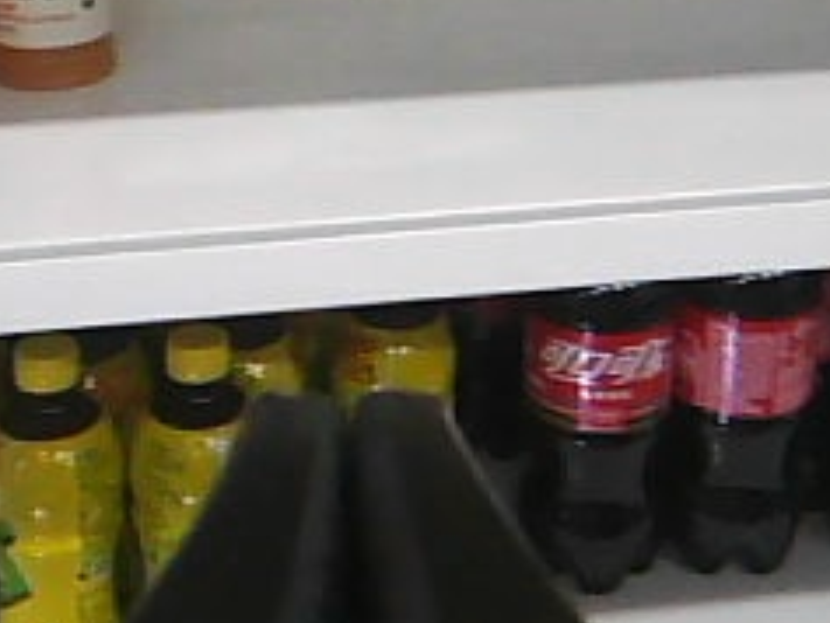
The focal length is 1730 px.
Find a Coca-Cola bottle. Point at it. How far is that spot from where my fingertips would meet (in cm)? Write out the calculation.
Where the fingertips would meet: at (341, 525), depth ≈ 12.0 cm
Coca-Cola bottle: at (597, 344), depth ≈ 89.3 cm
Ahead = object depth - fingertip depth = 89.3 - 12.0 = 77.3 cm
Right of the fingertips ≈ 13.3 cm
Down from the fingertips ≈ 10.0 cm
Straight-line distance = √(ahead² + right² + down²) = √(77.3² + 13.3² + 10.0²) = 79.1 cm
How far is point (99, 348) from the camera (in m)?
0.82
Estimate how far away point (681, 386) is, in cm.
92.8
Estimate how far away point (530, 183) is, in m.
0.74
